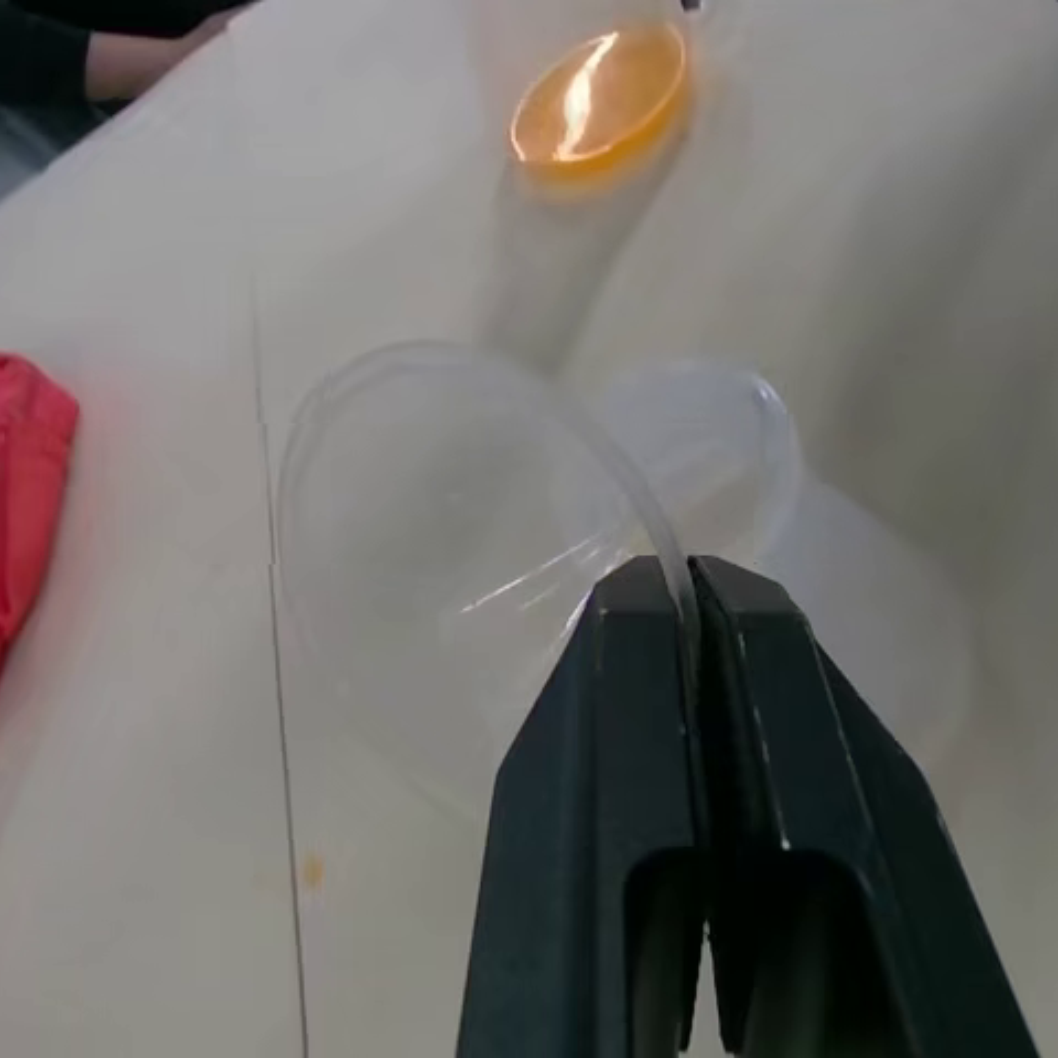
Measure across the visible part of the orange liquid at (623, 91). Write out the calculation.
Actual size ~ 9.8 cm
Opposite edges: (522, 164), (687, 46)
Apparent size = sqrt((687 - 522)**2 + (164 - 46)**2) = 203 px
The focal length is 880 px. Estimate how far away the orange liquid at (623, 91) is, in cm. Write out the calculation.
Distance from the camera = focal length * actual size / apparent size = 880 * 9.8 / 203 = 42.5 cm
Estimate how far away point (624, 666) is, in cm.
7.0
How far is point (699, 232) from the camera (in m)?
0.38
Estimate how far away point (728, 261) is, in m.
0.37
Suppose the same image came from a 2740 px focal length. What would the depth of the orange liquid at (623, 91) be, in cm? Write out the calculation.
Distance from the camera = focal length * actual size / apparent size = 2740 * 9.8 / 203 = 132.3 cm
